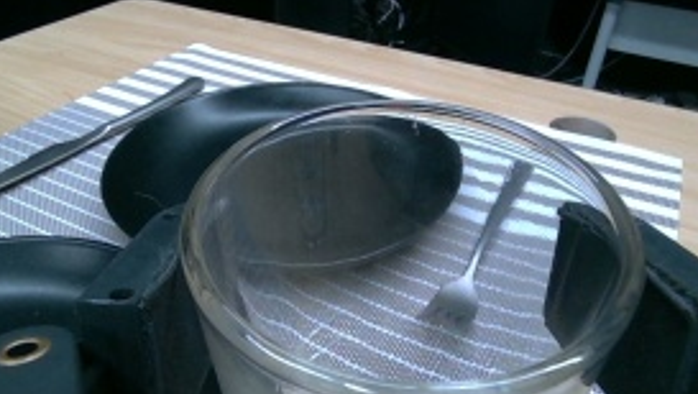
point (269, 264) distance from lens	118mm
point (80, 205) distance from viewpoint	337mm
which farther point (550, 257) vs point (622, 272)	Point (550, 257)
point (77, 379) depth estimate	60mm
